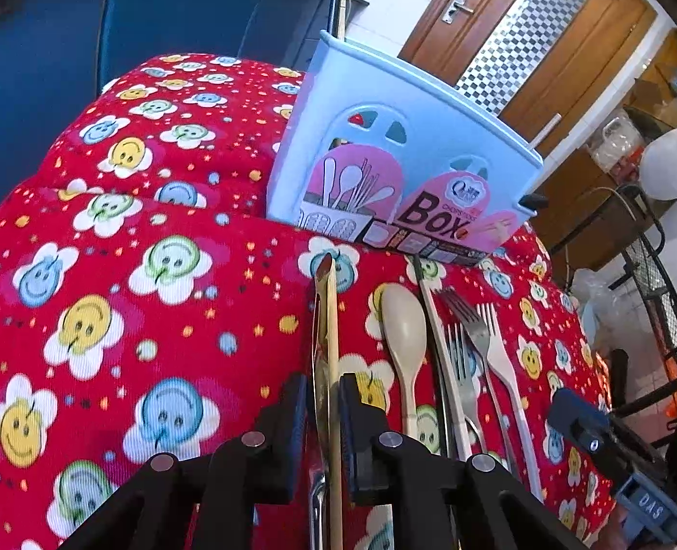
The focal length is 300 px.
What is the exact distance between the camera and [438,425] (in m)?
0.137

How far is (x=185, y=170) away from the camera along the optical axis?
7.12 inches

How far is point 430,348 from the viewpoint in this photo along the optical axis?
0.540 ft

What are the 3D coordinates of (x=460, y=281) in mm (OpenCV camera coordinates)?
(93, 4, 215)

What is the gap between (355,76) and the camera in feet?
0.363

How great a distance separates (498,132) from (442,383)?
140 mm

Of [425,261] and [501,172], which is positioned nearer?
[501,172]

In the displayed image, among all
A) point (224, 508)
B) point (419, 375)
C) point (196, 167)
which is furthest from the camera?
point (196, 167)

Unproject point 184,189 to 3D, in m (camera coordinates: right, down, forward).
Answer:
(-0.101, -0.060, 0.175)

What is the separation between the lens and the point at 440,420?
0.456ft

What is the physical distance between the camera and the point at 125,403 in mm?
87

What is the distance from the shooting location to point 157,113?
190 mm

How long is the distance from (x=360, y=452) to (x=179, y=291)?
0.341 feet

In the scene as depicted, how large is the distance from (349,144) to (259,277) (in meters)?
0.080

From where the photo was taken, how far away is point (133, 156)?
0.161 meters

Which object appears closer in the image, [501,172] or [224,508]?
[224,508]

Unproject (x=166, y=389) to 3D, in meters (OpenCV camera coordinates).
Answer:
(-0.068, 0.044, 0.098)

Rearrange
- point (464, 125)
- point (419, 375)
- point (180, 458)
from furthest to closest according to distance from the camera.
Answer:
point (419, 375) > point (464, 125) > point (180, 458)

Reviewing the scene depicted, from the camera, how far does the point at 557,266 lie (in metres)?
0.683

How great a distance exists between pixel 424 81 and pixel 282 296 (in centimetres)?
12.4

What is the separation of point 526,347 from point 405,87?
21.0 centimetres

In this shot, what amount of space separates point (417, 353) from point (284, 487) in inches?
4.24

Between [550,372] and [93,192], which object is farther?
[550,372]
